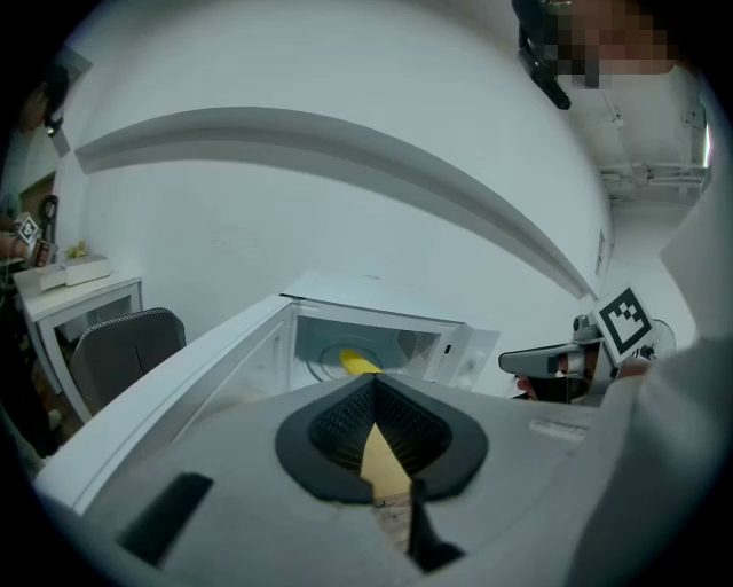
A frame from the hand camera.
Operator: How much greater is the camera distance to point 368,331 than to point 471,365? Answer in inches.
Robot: From the camera, point 368,331 is more distant than point 471,365 by 10.4 inches.
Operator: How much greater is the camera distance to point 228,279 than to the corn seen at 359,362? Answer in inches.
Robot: From the camera, point 228,279 is more distant than the corn seen at 359,362 by 8.9 inches.
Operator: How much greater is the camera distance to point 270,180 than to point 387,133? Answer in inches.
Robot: From the camera, point 270,180 is more distant than point 387,133 by 4.3 inches.
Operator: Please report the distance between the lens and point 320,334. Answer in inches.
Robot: Point 320,334 is at a depth of 21.7 inches.
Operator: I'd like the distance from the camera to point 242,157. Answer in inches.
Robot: From the lens, point 242,157 is about 20.5 inches away.
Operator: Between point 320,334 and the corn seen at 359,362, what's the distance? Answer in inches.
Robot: The actual distance between point 320,334 and the corn seen at 359,362 is close to 8.2 inches.
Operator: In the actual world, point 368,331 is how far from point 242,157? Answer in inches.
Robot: In the real scene, point 368,331 and point 242,157 are separated by 35.0 inches, point to point.
